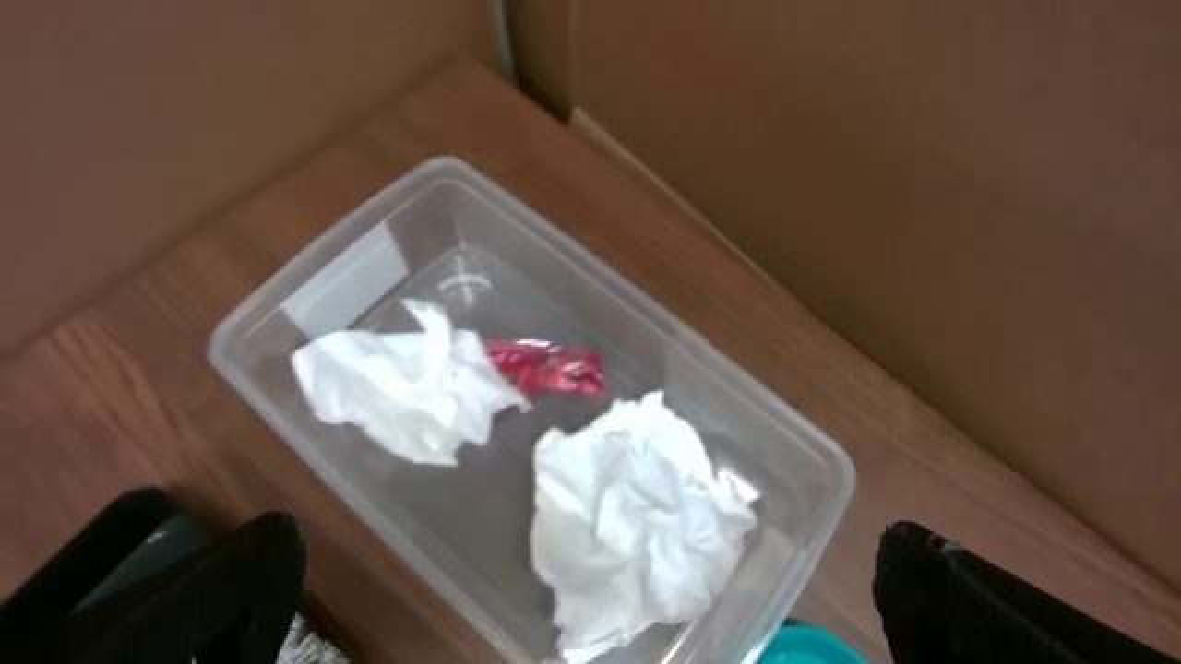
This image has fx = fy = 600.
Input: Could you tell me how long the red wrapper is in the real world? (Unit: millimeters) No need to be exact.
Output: 71 millimetres
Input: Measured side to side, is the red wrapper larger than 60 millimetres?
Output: no
